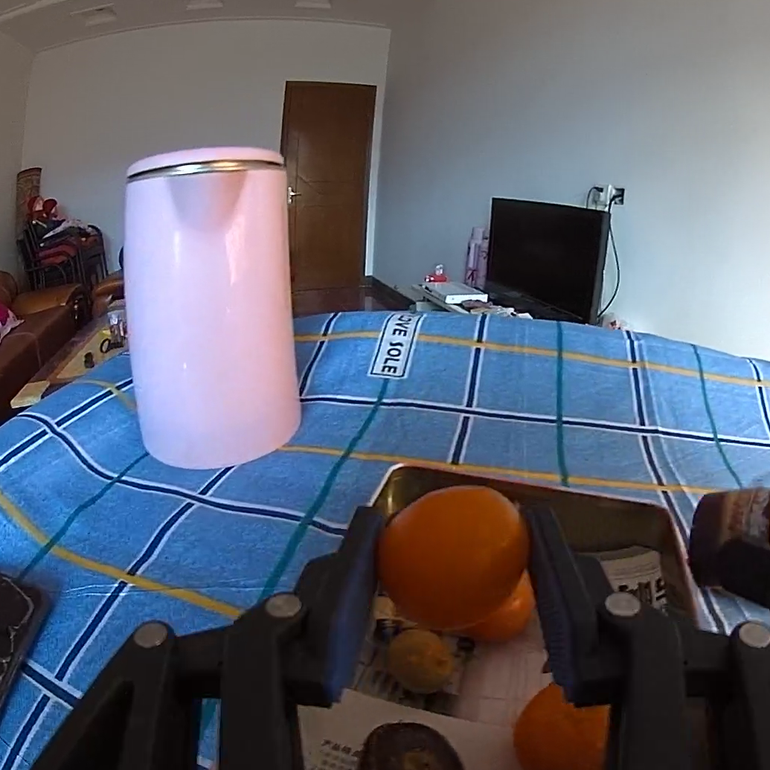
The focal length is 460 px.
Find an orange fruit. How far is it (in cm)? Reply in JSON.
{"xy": [455, 547], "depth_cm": 10.0}
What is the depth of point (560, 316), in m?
1.78
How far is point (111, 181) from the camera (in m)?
2.75
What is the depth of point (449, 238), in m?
2.90
